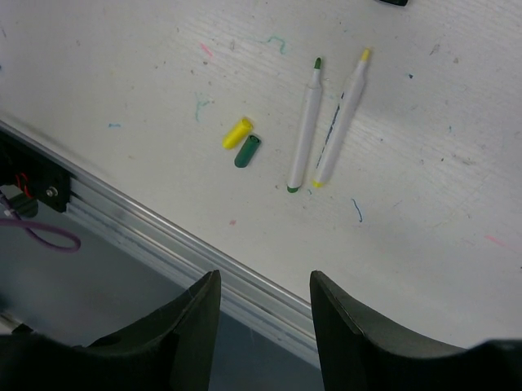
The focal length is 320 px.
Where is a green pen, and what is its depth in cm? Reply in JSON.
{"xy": [306, 130], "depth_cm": 25.5}
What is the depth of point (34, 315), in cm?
68.0
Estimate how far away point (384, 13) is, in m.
0.20
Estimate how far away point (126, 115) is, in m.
0.32
